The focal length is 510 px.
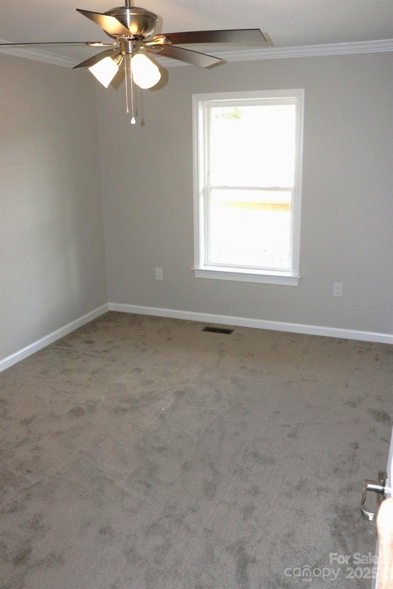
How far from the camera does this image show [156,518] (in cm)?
243

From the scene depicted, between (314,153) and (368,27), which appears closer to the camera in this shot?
(368,27)

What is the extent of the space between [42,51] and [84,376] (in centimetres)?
253

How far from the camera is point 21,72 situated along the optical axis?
12.8 feet

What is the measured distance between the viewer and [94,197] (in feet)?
16.3

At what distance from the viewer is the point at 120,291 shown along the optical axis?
17.4 ft

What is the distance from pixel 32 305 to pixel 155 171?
5.44 ft

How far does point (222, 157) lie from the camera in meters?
4.66

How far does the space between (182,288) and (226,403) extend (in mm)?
1771

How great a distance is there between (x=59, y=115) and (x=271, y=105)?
1.80 meters

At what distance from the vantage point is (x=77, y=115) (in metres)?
4.59

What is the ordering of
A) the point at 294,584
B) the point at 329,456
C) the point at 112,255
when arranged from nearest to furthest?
the point at 294,584 < the point at 329,456 < the point at 112,255

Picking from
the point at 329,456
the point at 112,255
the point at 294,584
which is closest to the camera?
the point at 294,584

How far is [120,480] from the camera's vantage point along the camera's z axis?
106 inches

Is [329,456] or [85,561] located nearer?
[85,561]

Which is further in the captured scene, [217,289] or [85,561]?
[217,289]

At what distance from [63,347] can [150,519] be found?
7.57 feet

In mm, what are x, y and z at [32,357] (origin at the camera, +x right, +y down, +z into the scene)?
(-1365, 523, 4266)

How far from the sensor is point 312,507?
8.15 feet

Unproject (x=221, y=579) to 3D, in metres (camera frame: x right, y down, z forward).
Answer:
(0.10, 1.17, 2.10)

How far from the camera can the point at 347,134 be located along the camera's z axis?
409 centimetres

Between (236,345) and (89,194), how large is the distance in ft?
6.58

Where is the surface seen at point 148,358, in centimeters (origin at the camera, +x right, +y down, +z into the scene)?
(-39, 52, 419)
